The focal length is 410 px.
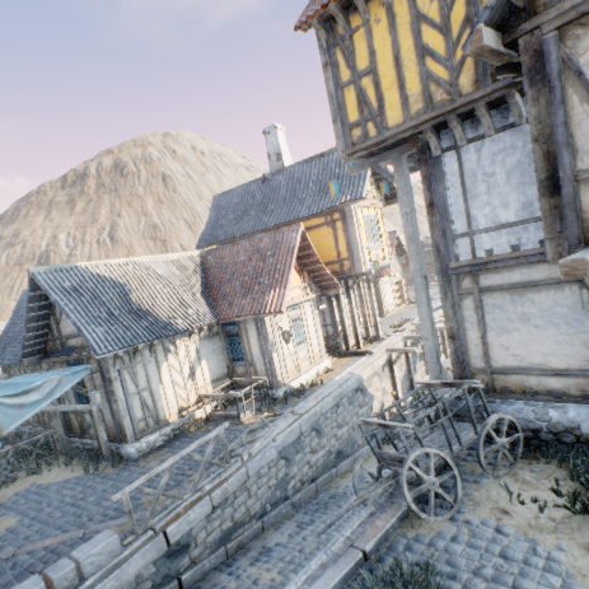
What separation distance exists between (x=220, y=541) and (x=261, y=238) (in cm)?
1131

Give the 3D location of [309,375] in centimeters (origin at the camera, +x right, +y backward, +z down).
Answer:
(58, -1692, 346)

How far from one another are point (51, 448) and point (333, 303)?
13625 millimetres

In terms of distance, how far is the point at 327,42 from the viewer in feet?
31.9

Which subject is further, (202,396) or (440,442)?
(202,396)

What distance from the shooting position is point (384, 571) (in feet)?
18.6

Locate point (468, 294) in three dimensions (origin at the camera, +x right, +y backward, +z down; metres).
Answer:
(3.74, -9.22, 0.05)

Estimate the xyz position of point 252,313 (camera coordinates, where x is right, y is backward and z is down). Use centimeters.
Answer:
(-159, -1480, 75)

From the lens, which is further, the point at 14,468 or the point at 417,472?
the point at 14,468

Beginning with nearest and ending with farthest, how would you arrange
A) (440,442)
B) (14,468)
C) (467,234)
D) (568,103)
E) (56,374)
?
(568,103) < (440,442) < (467,234) < (56,374) < (14,468)

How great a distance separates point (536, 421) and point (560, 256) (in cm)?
419

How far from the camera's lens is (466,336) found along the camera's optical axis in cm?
939

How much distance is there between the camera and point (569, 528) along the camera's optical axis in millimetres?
6209

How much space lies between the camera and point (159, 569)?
7.62 m

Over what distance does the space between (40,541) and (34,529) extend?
0.72 m

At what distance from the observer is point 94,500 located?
31.5 feet

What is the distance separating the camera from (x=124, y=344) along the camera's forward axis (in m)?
12.0

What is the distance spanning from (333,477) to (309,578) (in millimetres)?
8108

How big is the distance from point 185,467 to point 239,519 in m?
2.07

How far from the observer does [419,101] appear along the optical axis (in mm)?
8674

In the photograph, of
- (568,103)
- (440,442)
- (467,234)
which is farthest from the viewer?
(467,234)

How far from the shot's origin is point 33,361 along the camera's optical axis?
13989 mm

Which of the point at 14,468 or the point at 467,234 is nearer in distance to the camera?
the point at 467,234
